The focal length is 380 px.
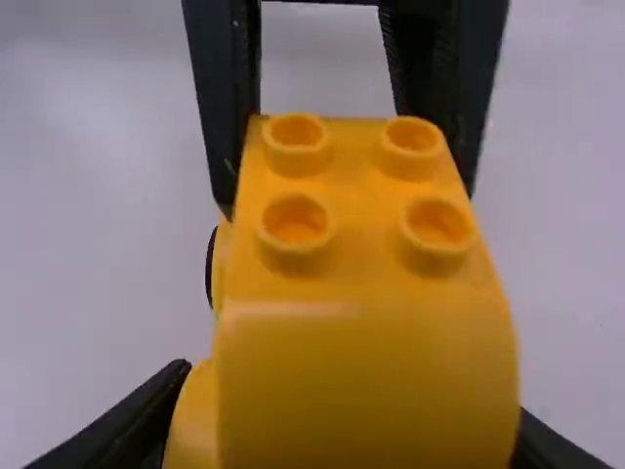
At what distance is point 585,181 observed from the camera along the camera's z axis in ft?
0.540

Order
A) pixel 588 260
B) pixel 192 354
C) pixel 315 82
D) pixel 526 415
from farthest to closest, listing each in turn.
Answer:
1. pixel 315 82
2. pixel 588 260
3. pixel 192 354
4. pixel 526 415

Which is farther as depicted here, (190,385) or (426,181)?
(190,385)

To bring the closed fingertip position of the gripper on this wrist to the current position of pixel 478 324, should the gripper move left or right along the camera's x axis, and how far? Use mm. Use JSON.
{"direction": "right", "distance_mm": 17}

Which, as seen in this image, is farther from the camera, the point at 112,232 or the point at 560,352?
the point at 112,232

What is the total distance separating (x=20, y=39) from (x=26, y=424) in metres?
0.246

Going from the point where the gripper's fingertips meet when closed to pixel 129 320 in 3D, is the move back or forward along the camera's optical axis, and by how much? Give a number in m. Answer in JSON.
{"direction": "forward", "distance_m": 0.026}

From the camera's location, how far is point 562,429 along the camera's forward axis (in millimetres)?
103

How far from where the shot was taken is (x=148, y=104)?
0.645ft

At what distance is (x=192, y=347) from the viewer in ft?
0.380

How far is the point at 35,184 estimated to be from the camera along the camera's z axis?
0.522ft

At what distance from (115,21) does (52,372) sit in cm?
24.4

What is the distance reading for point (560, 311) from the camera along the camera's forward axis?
12.5cm

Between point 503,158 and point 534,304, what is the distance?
0.076 m

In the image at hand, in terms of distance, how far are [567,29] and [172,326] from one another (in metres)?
0.310

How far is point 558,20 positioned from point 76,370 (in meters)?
0.349

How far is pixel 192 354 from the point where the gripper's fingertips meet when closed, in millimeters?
42

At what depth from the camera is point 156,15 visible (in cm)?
26.4

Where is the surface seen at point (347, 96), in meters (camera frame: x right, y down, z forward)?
(0.018, -0.076, 0.203)

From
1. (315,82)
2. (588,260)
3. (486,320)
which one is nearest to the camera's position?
(486,320)

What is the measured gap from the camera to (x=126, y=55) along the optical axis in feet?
0.749

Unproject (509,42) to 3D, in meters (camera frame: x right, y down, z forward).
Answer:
(0.127, -0.127, 0.246)

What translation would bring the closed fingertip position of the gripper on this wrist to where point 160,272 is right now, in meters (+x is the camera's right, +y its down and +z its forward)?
(-0.054, -0.023, 0.038)

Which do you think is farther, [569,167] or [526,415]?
[569,167]

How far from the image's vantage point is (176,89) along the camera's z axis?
20.5 centimetres

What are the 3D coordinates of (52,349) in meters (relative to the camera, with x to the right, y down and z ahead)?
(-0.079, 0.033, 0.115)
